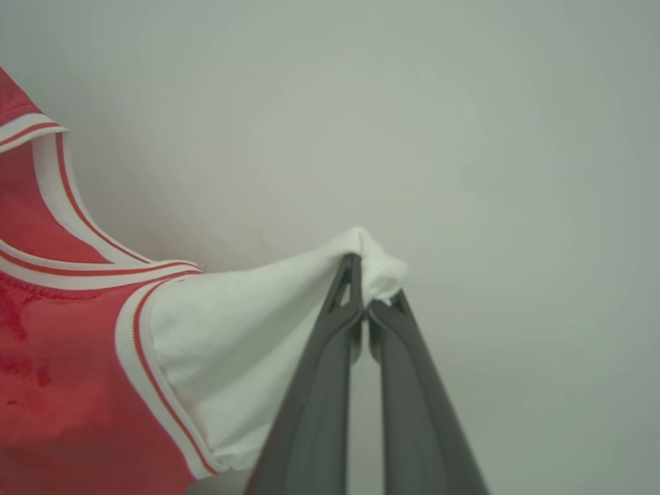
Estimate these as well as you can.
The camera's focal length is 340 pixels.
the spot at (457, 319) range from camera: 29.7 cm
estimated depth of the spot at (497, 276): 27.5 cm
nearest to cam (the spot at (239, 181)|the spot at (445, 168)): the spot at (445, 168)
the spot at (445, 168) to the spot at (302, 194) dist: 12.4 cm
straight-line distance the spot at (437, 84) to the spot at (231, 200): 20.6 cm
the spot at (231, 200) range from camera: 32.3 cm
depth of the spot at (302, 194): 30.1 cm
